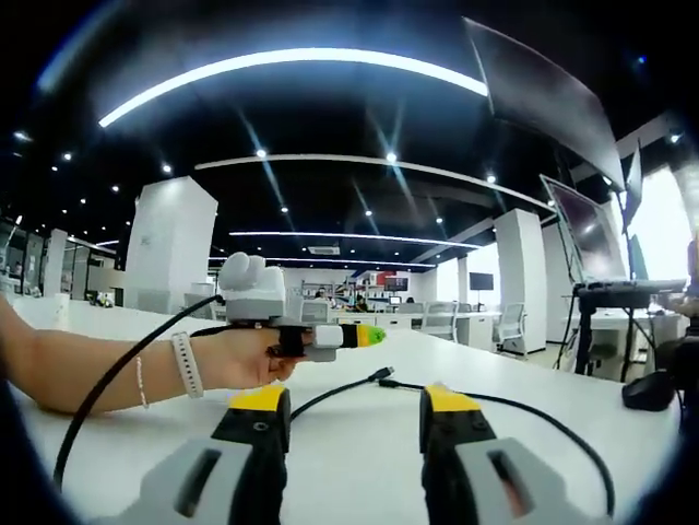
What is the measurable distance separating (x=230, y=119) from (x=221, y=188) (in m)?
1.75

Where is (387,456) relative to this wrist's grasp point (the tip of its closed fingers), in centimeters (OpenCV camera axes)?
(1.6, 8.4, 1.3)

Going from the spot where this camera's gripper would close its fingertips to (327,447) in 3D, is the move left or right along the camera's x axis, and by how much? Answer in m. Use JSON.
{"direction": "left", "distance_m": 0.032}

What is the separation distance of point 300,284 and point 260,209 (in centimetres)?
201.3

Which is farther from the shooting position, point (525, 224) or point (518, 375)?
point (525, 224)

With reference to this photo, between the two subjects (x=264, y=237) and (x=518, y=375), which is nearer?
(x=518, y=375)

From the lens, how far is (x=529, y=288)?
299.3 cm

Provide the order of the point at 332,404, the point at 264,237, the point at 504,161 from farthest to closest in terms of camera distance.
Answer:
the point at 264,237, the point at 504,161, the point at 332,404

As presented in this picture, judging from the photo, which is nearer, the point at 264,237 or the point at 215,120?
the point at 215,120

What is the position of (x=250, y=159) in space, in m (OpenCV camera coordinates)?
(-1.308, -1.547, 2.466)

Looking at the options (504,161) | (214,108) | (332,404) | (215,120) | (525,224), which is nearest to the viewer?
(332,404)

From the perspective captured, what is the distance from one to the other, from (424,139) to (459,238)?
3.52m

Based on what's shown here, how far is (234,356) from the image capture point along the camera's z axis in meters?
0.18

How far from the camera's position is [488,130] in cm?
203.1

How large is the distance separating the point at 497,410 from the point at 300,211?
4789mm

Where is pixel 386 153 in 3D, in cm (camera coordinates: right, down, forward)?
(47.0, -174.8, 284.4)

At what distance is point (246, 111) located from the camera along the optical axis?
192.8cm

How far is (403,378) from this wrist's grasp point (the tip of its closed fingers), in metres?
0.26

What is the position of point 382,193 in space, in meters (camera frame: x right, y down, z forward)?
(0.539, -1.522, 3.846)

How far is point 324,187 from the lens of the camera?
370.5cm

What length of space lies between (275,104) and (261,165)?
4.049 ft

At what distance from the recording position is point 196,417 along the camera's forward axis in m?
0.16

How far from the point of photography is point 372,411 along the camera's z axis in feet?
0.75

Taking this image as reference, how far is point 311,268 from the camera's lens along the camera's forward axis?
545.8 centimetres

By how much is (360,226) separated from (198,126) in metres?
4.04

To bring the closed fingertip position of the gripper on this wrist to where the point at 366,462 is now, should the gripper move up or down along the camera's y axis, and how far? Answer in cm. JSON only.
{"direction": "down", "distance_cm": 8.3}

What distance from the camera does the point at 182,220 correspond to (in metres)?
2.42
